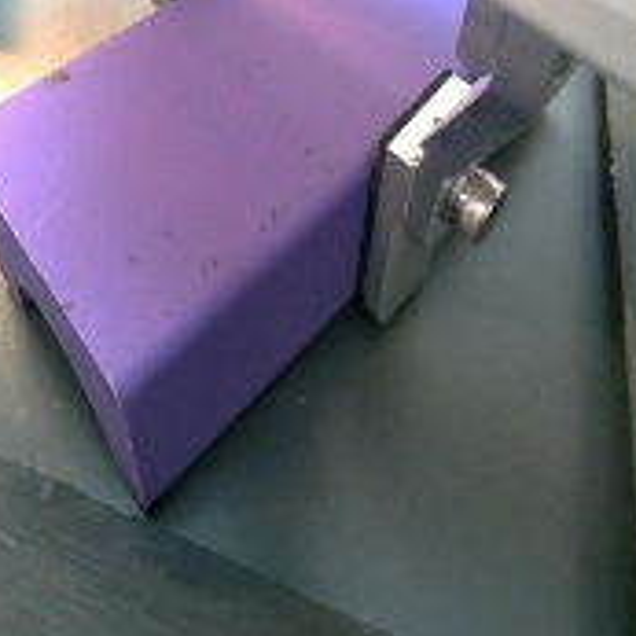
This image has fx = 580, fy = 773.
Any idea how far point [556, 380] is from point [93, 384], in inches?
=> 4.0 in
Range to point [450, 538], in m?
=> 0.118 m
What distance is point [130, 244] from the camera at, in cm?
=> 10.1 cm
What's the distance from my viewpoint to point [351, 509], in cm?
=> 11.8 cm
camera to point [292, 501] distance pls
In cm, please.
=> 11.7 cm
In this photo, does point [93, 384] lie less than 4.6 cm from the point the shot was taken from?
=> no
